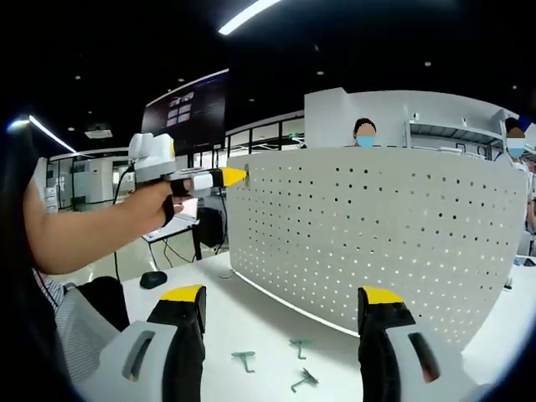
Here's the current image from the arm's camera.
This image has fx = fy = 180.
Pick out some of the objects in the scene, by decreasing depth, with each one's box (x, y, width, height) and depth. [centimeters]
1. large black screen: [142, 71, 86, 84]; 60.0 cm
2. black computer mouse: [140, 271, 28, 18]; 39.5 cm
3. green hook: [290, 339, 22, 21]; 27.5 cm

